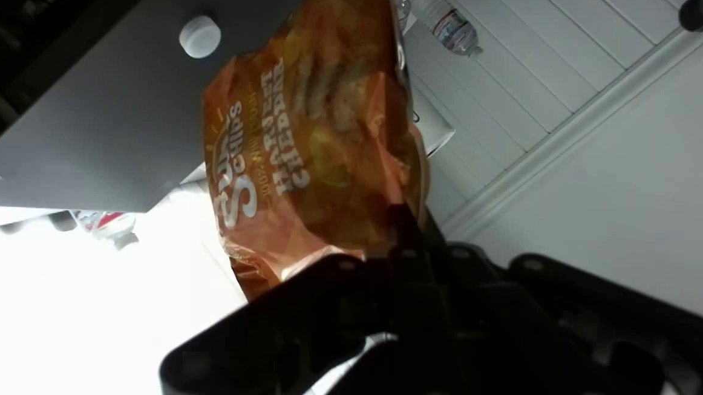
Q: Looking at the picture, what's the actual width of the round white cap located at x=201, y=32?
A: Approximately 1.0 inches.
